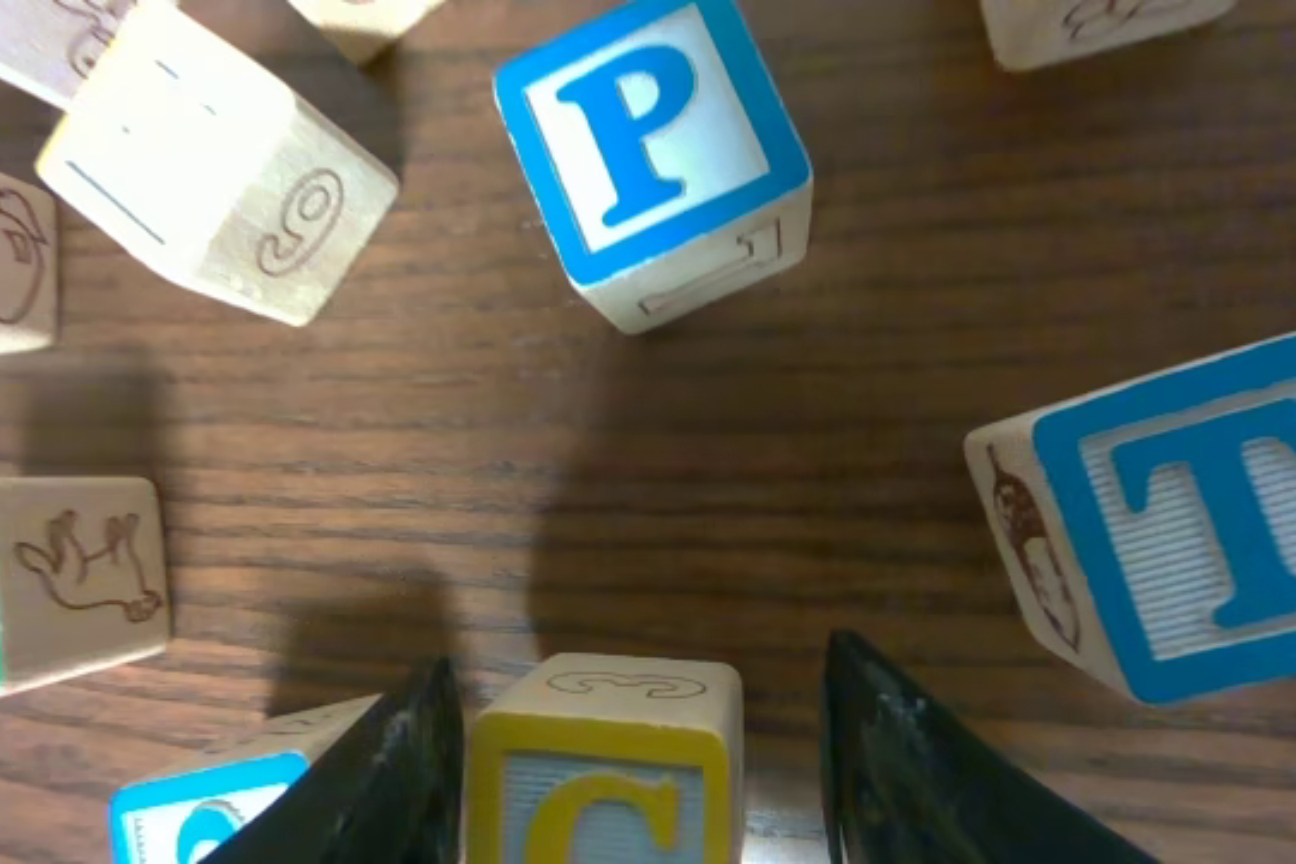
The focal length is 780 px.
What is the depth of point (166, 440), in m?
0.134
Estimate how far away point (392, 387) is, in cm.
12.6
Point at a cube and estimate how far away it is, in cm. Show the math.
Location: (666, 166)
Endpoints: (541, 211), (781, 102)
Size in the image = √((781 − 541)² + (211 − 102)²) = 264 px
Actual size ≈ 3.0 cm
Depth = focal length × actual size / size in the image = 780 × 3.0 / 264 = 8.9 cm
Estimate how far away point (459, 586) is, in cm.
12.1
